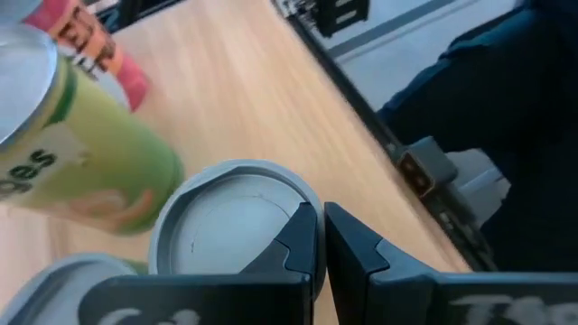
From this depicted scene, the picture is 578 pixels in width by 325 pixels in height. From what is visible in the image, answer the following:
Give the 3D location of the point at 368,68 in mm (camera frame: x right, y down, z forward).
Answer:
(318, -406, 1220)

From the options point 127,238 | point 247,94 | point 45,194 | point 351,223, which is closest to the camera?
point 351,223

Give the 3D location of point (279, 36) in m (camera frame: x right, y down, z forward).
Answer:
(-0.010, -0.103, 0.233)

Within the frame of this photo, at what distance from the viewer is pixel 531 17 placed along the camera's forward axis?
47.8cm

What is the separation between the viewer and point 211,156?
198 millimetres

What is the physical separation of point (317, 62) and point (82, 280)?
0.351m

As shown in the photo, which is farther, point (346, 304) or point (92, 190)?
point (92, 190)

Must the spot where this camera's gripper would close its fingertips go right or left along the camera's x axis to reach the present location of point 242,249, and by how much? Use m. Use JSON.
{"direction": "left", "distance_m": 0.030}

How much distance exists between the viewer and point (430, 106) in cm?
52.9

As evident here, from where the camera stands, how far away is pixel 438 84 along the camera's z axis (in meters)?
0.521

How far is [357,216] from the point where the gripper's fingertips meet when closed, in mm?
63

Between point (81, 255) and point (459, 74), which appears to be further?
point (459, 74)

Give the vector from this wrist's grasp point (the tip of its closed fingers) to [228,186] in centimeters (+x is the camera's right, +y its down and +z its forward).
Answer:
(-3.7, -1.0, 1.4)

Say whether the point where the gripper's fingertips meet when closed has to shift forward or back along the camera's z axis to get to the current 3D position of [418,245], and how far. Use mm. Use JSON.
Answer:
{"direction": "forward", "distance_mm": 44}

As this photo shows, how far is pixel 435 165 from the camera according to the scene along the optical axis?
26.5 cm

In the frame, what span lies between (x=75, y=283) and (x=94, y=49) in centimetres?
14.0

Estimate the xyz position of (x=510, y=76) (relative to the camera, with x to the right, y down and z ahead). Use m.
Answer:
(0.366, -0.149, 0.485)

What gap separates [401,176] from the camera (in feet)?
1.027

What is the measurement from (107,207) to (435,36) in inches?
55.78

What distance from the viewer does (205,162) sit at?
19.7 cm

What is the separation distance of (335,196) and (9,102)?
0.496 feet

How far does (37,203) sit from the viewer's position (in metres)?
0.120

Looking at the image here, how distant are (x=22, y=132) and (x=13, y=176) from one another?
1.9 centimetres

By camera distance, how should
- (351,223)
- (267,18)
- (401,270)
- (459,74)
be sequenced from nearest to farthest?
(401,270) → (351,223) → (267,18) → (459,74)

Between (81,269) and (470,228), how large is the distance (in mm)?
293

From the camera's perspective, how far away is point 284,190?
11.9 cm
